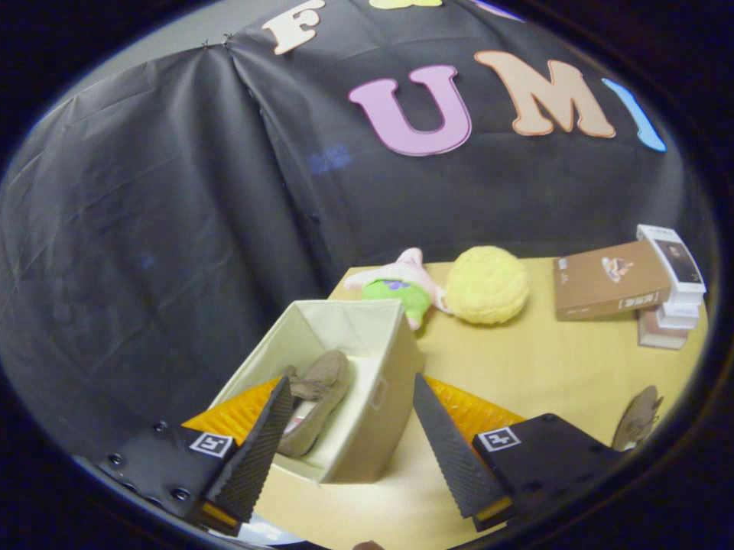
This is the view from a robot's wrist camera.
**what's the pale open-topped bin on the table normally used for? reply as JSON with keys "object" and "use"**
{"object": "open-topped bin", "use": "storing or organizing items"}

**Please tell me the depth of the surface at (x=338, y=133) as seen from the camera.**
Roughly 64.0 cm from the viewpoint.

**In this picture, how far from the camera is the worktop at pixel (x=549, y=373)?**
That's 28.6 cm.

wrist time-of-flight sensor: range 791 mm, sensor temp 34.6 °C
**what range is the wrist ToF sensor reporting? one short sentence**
The wrist ToF sensor reports a range of 791 mm.

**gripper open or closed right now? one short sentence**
The gripper is open.

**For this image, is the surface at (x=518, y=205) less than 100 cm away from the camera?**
yep

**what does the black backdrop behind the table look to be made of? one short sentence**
It looks like it's made of fabric or thin sheeting.

